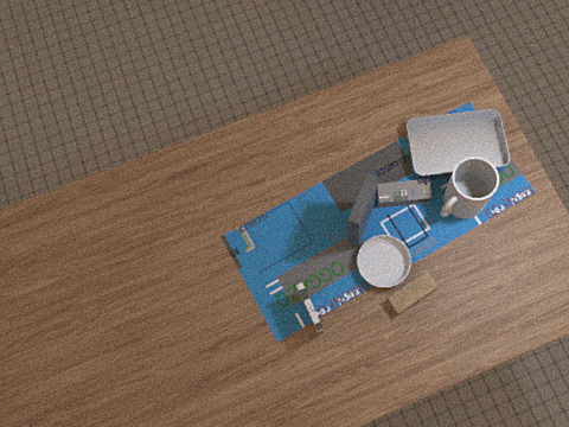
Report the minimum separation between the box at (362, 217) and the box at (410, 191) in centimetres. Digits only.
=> 0.7
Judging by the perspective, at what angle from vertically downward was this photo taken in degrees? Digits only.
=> 19
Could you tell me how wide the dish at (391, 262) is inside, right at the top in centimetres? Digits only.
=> 9.1
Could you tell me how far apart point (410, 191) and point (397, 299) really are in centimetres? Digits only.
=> 19.6
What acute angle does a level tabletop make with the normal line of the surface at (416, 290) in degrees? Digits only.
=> 89
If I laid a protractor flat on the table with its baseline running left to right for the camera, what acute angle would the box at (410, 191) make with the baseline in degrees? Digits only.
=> 4
